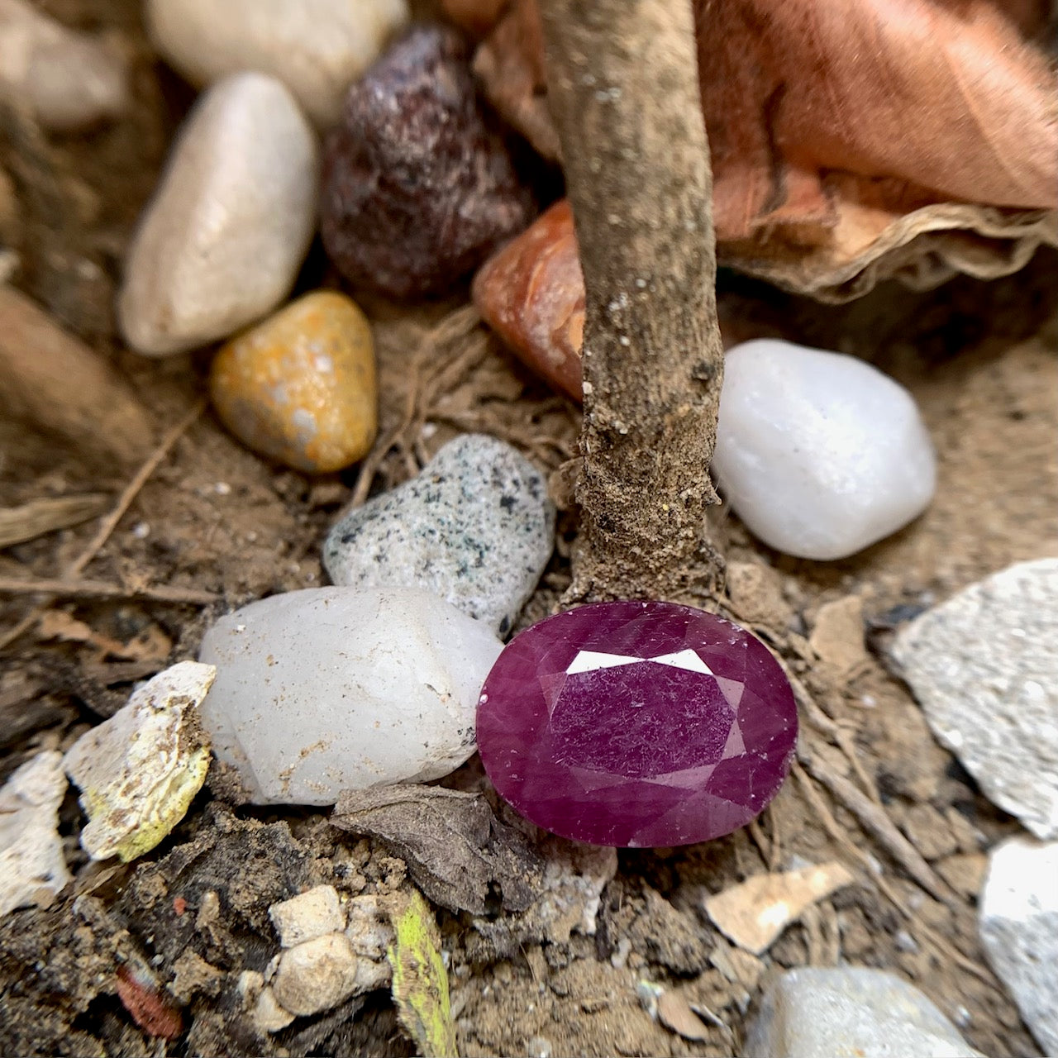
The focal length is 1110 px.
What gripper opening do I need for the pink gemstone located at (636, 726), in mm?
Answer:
11 millimeters
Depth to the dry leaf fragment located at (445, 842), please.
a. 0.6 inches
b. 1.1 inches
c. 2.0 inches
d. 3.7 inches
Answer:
c.
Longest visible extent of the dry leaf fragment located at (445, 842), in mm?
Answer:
10 millimeters
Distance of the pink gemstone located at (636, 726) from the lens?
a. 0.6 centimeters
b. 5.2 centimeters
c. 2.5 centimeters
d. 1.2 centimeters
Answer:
b.
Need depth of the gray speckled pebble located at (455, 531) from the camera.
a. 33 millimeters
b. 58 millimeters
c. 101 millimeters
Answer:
b.
